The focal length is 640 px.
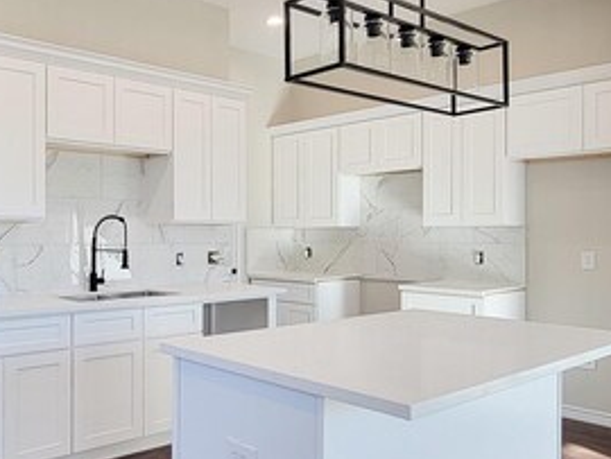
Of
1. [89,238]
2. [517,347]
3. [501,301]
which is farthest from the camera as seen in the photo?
[501,301]

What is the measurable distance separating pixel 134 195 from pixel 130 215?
5.8 inches

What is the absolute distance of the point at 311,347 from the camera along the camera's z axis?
221cm

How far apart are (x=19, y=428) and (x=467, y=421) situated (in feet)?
6.72

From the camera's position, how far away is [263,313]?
4547mm

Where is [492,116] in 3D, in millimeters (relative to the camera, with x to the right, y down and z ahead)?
(1205, -776, 4907)

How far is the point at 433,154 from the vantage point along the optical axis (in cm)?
517

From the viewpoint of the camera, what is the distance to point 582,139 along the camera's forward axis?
4.57 m

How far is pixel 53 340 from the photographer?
3071 mm

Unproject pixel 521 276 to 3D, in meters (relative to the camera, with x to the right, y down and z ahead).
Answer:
(1.46, 0.35, 5.13)

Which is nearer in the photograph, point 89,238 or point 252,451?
point 252,451

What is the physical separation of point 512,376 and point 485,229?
3.48 metres

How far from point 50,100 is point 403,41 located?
2.05 meters

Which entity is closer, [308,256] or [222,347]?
[222,347]

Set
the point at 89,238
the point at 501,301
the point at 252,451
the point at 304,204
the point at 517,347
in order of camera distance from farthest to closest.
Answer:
the point at 304,204, the point at 501,301, the point at 89,238, the point at 517,347, the point at 252,451

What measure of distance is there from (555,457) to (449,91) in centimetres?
153

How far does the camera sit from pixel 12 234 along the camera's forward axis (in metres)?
3.52

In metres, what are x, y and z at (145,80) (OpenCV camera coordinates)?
(-1.01, -0.93, 3.92)

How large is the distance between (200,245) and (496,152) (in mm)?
2142

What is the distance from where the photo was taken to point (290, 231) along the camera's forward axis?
21.6 feet

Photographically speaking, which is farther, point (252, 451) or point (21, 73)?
point (21, 73)

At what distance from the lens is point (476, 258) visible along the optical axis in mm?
5355

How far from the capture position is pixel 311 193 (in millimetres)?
5917
